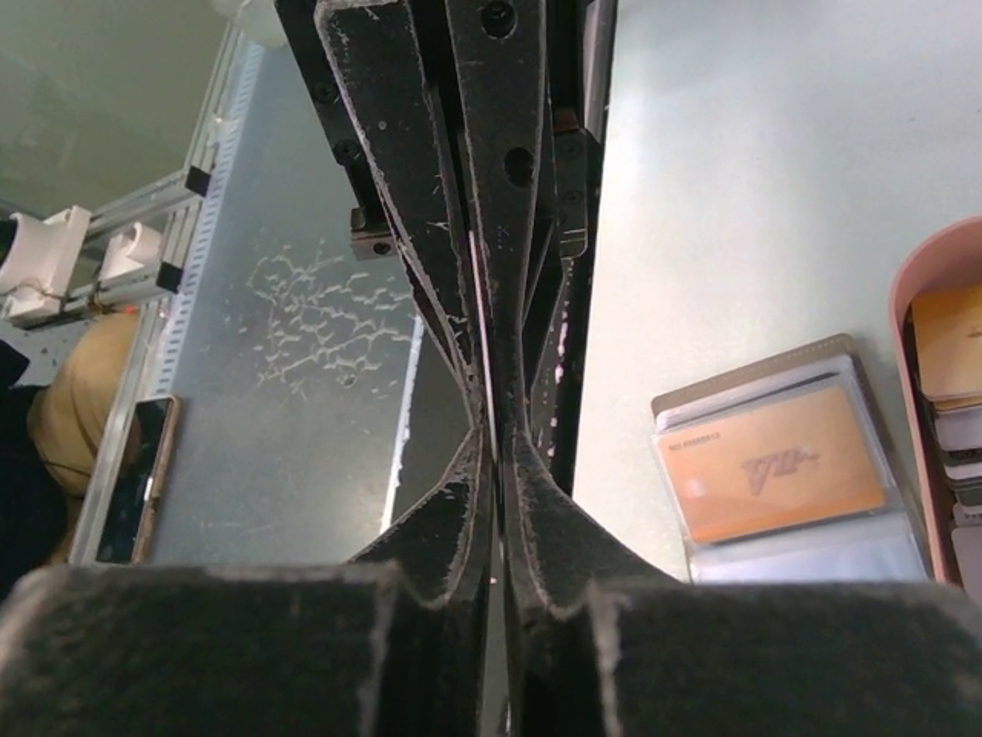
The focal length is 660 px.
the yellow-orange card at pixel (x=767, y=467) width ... 5.5 cm
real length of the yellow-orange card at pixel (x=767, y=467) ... 8.5 cm
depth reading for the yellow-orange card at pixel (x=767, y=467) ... 30.1 cm
